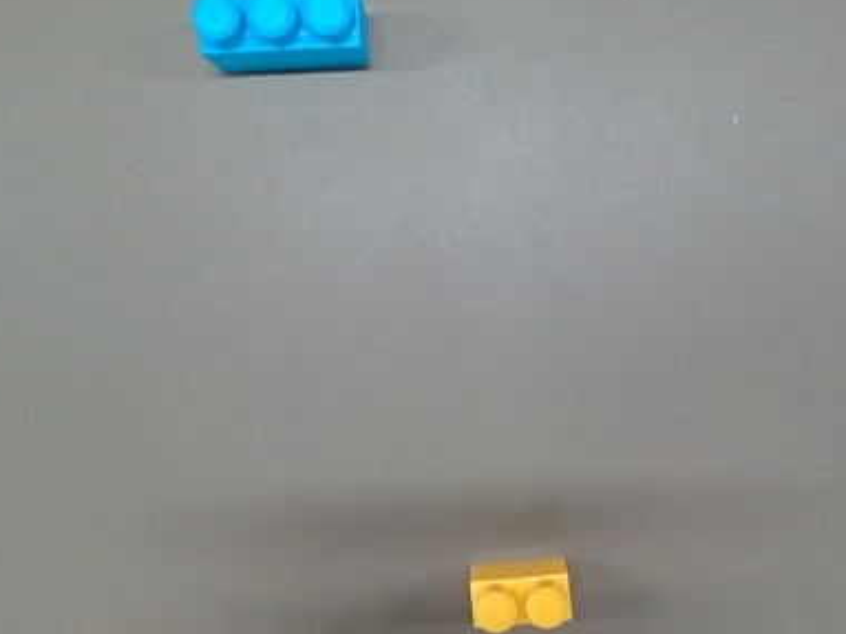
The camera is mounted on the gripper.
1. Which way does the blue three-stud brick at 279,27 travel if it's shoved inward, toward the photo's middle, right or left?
right
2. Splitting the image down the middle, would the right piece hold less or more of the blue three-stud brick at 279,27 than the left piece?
less
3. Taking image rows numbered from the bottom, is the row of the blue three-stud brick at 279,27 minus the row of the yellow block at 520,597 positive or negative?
positive
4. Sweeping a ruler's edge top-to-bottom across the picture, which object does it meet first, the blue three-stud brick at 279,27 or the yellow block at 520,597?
the blue three-stud brick
